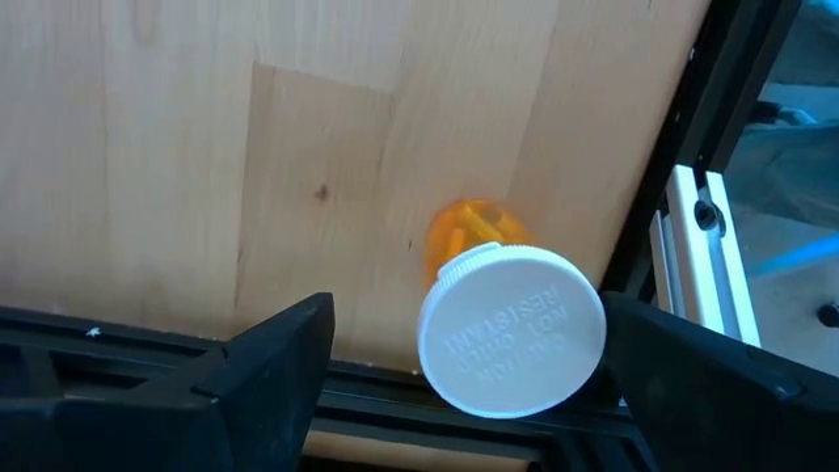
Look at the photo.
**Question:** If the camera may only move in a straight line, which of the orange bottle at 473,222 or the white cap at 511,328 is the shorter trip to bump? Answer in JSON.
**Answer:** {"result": "the white cap"}

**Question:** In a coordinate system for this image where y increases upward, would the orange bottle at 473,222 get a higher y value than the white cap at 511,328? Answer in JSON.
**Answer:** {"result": "yes"}

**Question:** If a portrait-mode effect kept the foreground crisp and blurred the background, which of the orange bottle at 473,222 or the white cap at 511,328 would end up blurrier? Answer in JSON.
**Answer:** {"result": "the orange bottle"}

